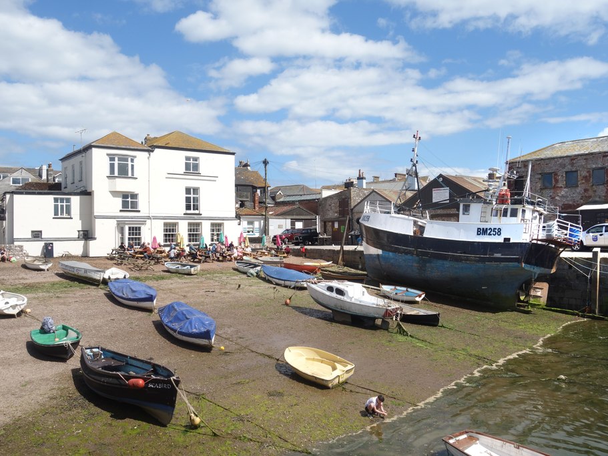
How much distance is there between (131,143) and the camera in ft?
118

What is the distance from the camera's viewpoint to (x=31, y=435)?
1054cm

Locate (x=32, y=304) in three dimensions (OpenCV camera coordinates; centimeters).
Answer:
(-1165, 329, 2069)

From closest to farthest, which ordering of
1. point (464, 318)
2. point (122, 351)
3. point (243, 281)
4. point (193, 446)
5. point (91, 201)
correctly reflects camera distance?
point (193, 446)
point (122, 351)
point (464, 318)
point (243, 281)
point (91, 201)

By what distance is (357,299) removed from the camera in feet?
66.4

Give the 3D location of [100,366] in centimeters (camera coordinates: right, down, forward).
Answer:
(-547, 372, 1294)

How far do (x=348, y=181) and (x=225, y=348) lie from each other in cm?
4225

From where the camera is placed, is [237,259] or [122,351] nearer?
[122,351]

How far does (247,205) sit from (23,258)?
32269 mm

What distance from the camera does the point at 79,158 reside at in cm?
3649

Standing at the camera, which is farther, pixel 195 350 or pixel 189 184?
pixel 189 184

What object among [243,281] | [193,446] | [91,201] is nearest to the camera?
[193,446]

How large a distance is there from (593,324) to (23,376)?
944 inches

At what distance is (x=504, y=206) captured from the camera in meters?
26.6

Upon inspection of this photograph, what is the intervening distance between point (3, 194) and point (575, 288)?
3879 centimetres

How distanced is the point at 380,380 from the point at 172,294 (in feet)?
43.5

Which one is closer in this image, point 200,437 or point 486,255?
point 200,437

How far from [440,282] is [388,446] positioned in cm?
1753

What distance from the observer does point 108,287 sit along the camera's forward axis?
2299 centimetres

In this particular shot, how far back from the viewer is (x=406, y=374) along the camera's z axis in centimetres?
1520

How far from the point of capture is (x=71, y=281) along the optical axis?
2603cm

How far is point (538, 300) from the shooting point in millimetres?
26859

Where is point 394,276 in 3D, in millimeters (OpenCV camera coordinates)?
(5574, 2992, 29326)
